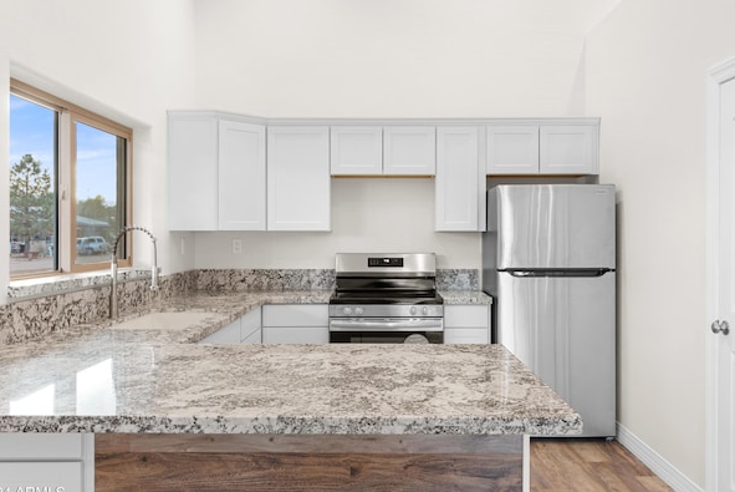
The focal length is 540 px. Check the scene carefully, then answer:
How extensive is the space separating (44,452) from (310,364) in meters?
0.66

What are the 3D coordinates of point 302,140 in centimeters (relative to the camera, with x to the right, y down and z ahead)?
(-47, -77, 392)

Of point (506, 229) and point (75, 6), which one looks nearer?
point (75, 6)

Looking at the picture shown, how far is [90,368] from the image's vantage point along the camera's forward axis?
156 cm

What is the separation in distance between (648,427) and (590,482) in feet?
1.75

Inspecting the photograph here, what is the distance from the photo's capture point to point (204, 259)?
4294mm

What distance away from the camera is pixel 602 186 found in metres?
3.42

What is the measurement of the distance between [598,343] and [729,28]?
192 cm

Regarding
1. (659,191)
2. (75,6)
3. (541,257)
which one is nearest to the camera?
(75,6)

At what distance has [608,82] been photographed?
12.1 feet

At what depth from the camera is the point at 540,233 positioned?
136 inches

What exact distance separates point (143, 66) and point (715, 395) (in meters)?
3.54

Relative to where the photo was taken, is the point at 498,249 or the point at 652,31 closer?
the point at 652,31

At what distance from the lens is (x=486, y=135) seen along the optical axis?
153 inches

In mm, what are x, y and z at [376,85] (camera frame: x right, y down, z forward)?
(70, -1280, 4281)

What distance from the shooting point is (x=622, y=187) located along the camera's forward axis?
11.3 feet

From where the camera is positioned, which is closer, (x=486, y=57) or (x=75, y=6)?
(x=75, y=6)

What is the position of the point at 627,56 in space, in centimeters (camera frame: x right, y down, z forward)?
(164, -119, 336)

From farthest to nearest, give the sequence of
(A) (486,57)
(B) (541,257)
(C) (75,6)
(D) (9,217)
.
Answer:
(A) (486,57) → (B) (541,257) → (C) (75,6) → (D) (9,217)

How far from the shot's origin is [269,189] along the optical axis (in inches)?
155

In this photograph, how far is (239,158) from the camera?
151 inches

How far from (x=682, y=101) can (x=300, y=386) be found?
248 cm

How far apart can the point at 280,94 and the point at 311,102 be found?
259 mm
